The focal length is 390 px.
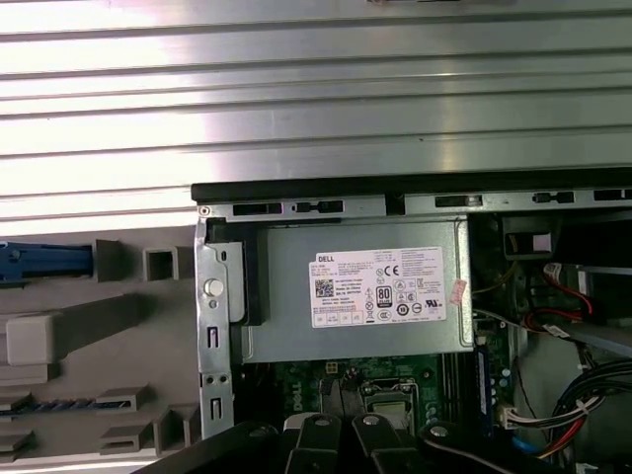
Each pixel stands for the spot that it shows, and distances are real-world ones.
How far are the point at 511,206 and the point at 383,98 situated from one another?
216 millimetres

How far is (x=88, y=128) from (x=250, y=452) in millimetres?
388

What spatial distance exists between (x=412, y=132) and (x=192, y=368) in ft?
1.031

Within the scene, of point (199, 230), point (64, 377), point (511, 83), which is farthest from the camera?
point (511, 83)

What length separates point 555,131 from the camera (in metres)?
0.391

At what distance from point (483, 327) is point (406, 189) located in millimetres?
214

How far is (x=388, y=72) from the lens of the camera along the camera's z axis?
390 millimetres

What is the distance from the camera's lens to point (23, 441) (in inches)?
13.93

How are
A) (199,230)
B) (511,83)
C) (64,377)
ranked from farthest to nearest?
1. (511,83)
2. (64,377)
3. (199,230)

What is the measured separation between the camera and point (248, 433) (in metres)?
0.104

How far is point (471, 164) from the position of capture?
0.388 meters

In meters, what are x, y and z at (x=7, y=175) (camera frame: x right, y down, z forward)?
(-0.302, -0.065, 0.378)

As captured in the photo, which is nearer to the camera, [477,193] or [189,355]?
[477,193]

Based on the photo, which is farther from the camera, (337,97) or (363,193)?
(337,97)

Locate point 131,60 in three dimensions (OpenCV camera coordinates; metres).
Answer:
(-0.183, -0.179, 0.384)

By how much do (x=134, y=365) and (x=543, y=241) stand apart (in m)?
0.358

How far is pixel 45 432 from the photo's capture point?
36.4 centimetres

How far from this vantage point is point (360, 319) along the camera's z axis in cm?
22.3

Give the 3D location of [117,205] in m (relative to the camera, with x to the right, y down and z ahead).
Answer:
(-0.195, -0.035, 0.379)

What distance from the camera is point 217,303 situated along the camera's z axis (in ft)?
0.684

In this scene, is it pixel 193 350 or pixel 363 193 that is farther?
pixel 193 350

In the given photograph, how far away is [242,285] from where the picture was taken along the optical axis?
8.27 inches

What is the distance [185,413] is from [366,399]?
171mm
